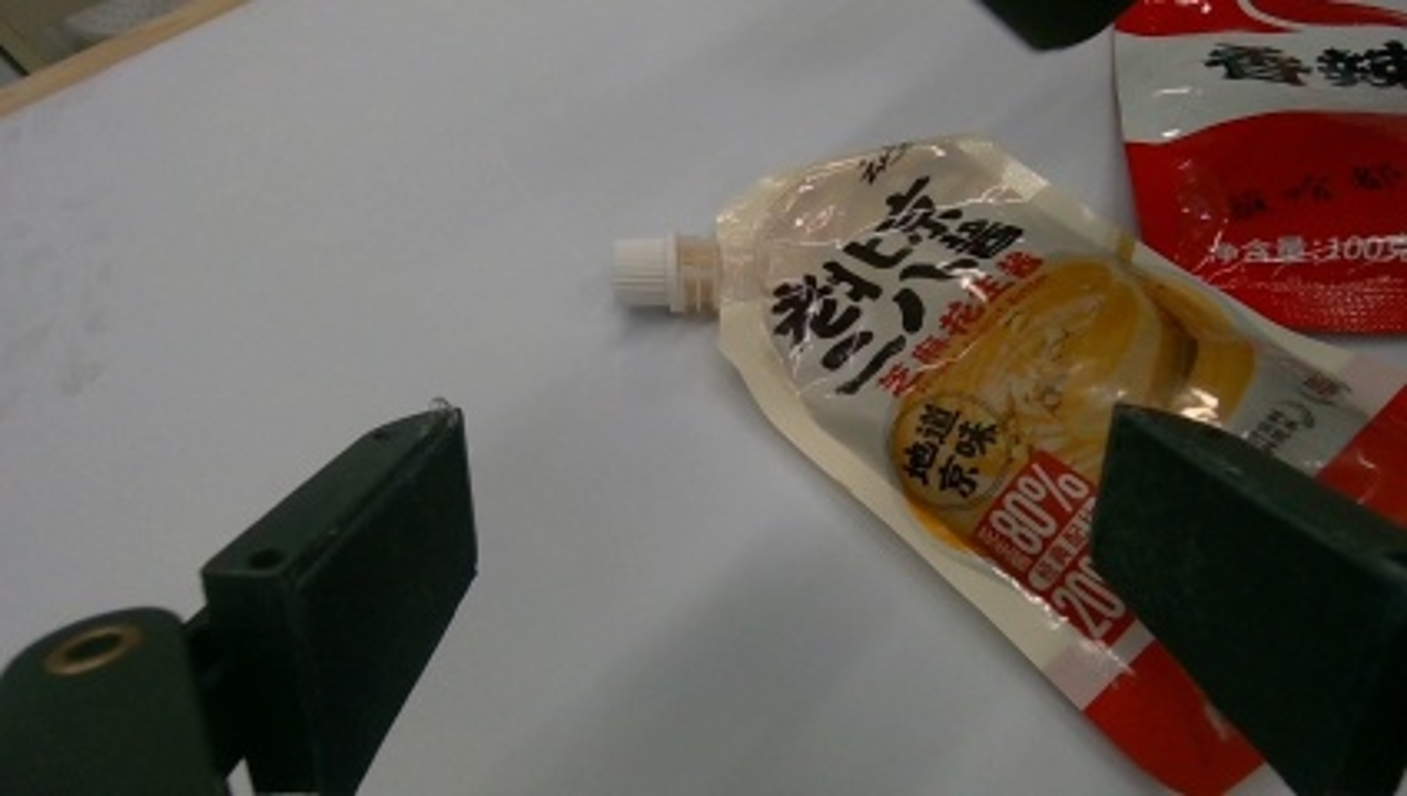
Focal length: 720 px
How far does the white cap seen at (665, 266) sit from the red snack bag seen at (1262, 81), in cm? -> Around 17.2 centimeters, point to point.
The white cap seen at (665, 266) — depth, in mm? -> 179 millimeters, roughly.
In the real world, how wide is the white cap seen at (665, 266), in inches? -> I'd estimate 0.6 inches.
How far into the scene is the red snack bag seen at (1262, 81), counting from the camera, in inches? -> I'd estimate 7.7 inches.
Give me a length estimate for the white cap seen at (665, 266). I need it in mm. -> I'd put the white cap seen at (665, 266) at 25 millimeters.
